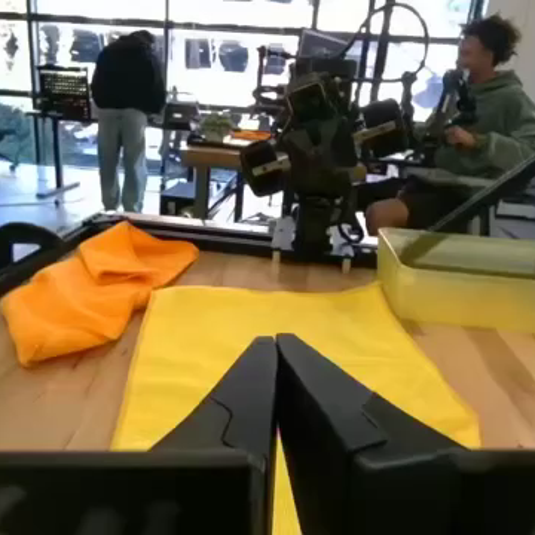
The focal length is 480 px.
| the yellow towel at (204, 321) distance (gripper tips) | 0.422 m. |
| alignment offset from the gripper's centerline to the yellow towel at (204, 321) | Left: 0.037 m, down: 0.175 m. |
